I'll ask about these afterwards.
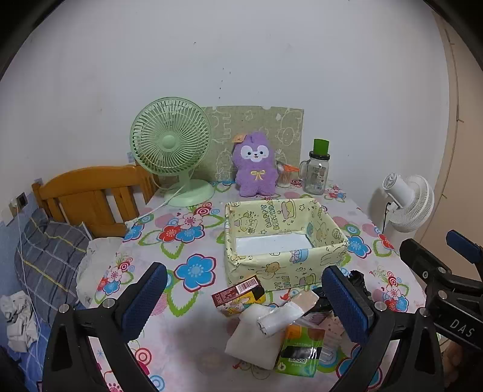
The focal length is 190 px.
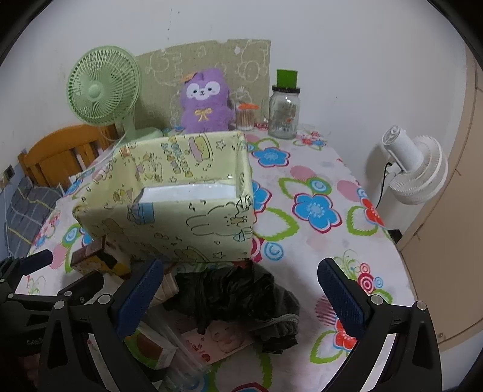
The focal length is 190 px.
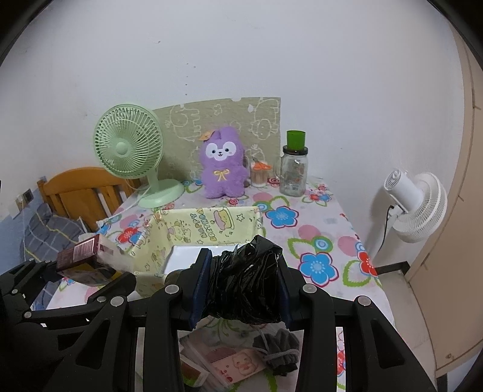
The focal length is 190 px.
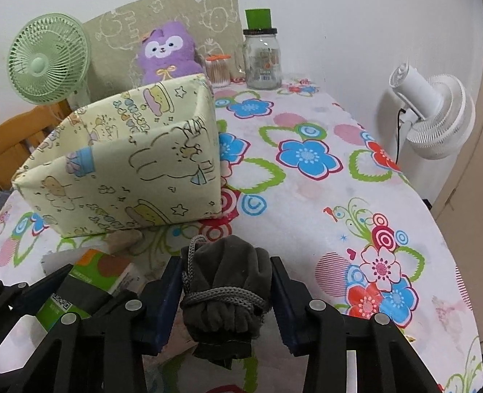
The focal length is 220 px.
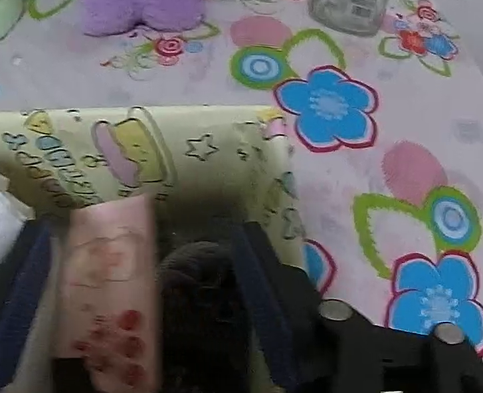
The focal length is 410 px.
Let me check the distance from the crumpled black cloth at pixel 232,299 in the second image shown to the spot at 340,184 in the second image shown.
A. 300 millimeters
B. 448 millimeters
A

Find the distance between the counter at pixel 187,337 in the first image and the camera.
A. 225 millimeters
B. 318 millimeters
A

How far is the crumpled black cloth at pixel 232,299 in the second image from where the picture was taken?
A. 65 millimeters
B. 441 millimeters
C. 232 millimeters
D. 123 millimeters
D

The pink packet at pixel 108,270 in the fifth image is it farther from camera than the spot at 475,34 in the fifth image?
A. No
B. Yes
A

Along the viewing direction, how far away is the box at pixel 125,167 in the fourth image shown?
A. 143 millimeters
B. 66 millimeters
A

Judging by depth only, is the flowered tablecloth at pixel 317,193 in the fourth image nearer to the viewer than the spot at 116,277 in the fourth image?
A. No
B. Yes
A

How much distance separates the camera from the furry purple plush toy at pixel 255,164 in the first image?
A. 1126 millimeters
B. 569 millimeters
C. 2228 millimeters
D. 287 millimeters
B

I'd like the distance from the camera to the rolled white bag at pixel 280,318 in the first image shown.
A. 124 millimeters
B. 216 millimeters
B

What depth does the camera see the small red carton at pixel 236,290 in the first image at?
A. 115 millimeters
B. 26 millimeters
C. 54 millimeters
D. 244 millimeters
D

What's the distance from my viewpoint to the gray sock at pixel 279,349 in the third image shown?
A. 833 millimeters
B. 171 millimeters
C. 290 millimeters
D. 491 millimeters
B

